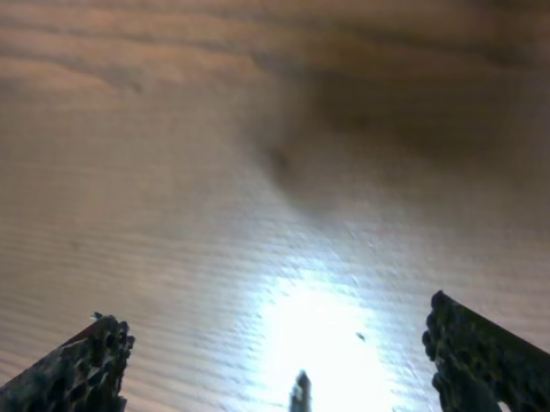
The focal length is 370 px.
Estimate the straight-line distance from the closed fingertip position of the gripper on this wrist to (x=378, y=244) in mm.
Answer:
83

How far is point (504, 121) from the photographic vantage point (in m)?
0.143

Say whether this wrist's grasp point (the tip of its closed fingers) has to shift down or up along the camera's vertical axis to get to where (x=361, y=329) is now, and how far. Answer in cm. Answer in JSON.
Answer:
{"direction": "down", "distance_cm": 2.0}

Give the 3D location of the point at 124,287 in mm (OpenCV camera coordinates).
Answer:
(-81, 44, 196)

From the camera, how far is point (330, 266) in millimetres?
167

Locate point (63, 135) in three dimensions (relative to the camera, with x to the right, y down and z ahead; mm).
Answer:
(-114, -38, 195)

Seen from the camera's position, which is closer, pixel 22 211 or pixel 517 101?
pixel 517 101

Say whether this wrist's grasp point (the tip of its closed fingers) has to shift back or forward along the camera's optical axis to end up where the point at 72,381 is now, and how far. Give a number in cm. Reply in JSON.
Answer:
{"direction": "back", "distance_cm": 2.2}

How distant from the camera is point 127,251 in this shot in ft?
0.633

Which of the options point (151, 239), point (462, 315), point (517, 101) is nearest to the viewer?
point (462, 315)

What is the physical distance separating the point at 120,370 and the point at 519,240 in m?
0.148

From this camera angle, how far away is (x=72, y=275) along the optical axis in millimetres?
204

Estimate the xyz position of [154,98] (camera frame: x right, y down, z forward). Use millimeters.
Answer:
(-59, -52, 179)

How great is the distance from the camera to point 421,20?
0.480ft

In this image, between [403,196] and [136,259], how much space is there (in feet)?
0.441

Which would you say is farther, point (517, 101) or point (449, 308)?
point (517, 101)

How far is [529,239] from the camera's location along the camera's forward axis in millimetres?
146

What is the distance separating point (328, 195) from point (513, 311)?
87mm

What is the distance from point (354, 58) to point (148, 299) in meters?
0.153

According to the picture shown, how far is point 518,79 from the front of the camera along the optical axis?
14.1cm

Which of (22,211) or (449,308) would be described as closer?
(449,308)

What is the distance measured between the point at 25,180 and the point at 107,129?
0.063 metres

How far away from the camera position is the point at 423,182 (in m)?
0.153

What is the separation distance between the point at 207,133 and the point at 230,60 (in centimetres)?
3.5

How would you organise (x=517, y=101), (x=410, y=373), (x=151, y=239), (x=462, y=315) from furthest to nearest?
(x=151, y=239)
(x=410, y=373)
(x=517, y=101)
(x=462, y=315)

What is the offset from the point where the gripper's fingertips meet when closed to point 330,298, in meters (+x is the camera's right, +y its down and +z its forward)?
(0.028, 0.007, 0.074)

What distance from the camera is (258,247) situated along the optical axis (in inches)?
6.86
